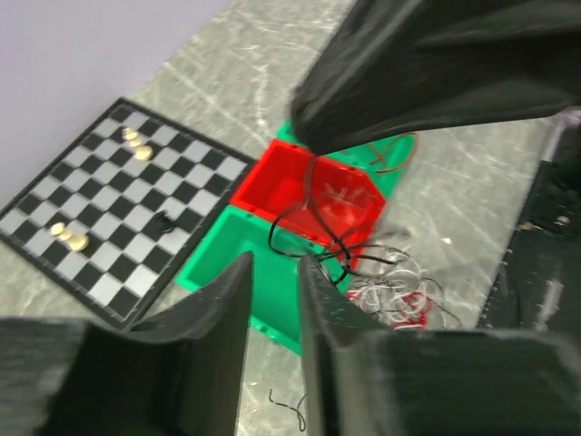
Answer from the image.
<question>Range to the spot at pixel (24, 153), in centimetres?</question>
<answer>That's 56.9 cm.</answer>
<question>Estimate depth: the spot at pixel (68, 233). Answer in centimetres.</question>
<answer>Close to 49.1 cm.</answer>
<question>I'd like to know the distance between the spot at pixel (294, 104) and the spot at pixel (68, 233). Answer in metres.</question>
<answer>0.508 m or so.</answer>
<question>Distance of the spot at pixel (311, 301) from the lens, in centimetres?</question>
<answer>Its depth is about 9.4 cm.</answer>
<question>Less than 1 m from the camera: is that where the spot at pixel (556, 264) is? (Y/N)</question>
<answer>Y</answer>
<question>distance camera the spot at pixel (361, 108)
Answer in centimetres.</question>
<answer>About 8.8 cm from the camera.</answer>
